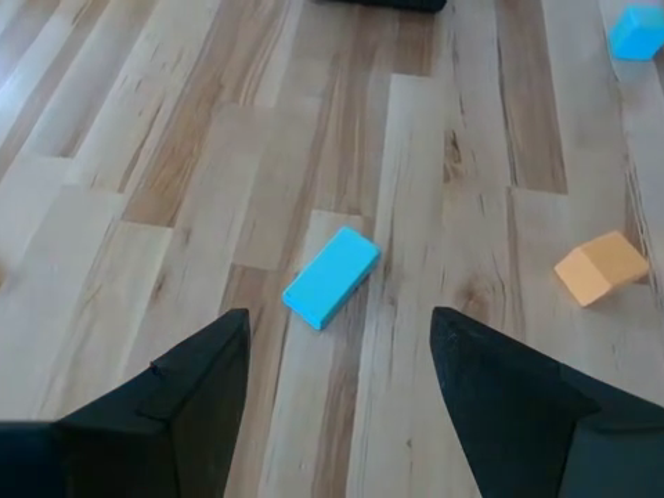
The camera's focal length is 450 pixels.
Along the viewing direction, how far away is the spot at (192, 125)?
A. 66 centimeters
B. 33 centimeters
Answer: B
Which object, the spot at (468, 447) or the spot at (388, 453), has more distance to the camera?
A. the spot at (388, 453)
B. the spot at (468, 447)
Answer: A
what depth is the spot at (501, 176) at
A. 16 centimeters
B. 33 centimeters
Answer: B
